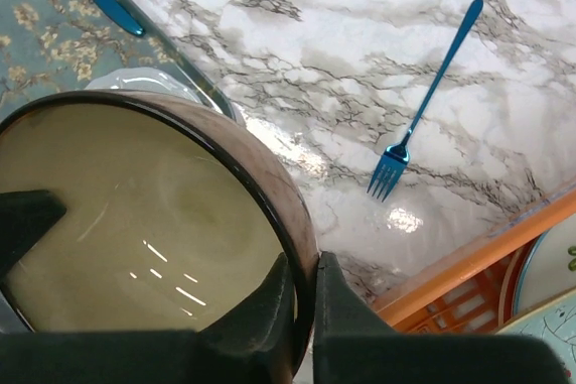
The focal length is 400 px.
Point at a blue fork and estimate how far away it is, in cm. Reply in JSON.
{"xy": [395, 159], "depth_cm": 36.7}
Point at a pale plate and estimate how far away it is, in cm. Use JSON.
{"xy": [565, 260], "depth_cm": 27.2}
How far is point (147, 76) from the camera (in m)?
0.361
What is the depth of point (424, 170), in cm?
36.6
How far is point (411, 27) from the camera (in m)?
0.374
